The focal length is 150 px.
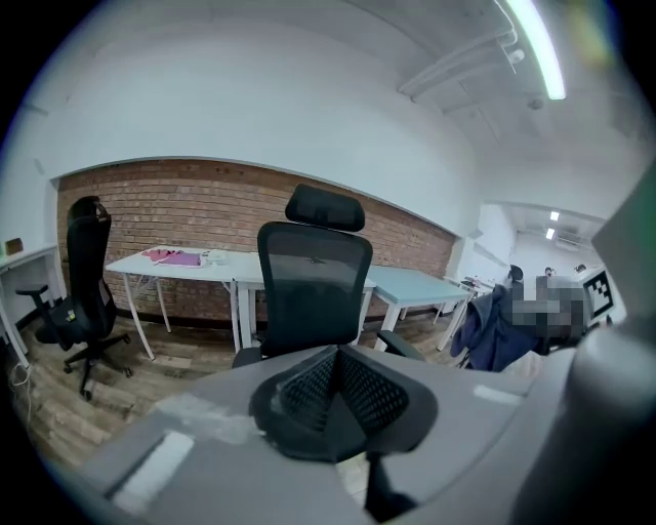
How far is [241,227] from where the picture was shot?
107.0 cm

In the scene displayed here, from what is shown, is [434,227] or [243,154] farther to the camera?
[434,227]

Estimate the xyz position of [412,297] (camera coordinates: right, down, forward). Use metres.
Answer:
(0.465, 0.168, 0.845)

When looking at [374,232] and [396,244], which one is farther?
[396,244]

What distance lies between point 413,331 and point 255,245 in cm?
204.5

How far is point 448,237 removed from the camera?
6.841 feet

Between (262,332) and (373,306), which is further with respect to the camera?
(373,306)

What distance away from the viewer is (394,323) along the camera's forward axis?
869 mm

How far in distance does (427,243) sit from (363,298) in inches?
60.55

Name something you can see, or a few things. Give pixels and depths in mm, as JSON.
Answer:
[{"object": "chair", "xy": [314, 283], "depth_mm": 623}]

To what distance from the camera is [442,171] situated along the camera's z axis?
4.893ft

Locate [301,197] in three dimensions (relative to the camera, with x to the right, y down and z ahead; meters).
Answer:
(-0.119, -0.272, 0.546)

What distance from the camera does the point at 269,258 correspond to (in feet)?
1.772

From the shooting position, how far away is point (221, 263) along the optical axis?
2.449ft

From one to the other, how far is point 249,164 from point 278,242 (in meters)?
0.822

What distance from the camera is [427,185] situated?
1.465m

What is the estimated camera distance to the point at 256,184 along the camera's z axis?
101.9 centimetres

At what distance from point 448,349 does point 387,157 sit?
221.1cm
